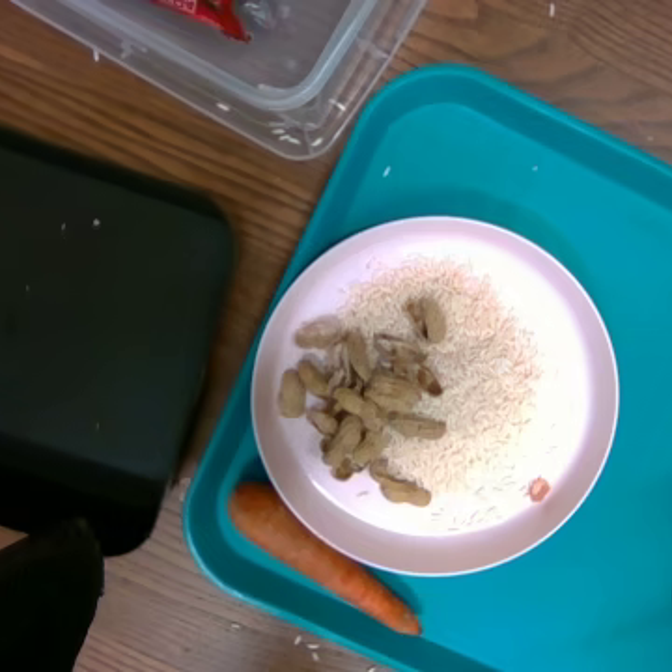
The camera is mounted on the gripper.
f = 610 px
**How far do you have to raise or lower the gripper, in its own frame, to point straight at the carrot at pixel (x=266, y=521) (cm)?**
down 15.0 centimeters

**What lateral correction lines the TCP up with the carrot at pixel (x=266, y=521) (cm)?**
left 6.3 centimeters

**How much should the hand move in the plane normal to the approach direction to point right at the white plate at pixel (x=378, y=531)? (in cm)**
left 0.6 centimeters, then down 16.8 centimeters

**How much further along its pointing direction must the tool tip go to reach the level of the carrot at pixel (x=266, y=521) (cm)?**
about 16.8 centimeters

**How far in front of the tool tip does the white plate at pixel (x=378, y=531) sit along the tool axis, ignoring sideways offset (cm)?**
about 18.0 centimeters

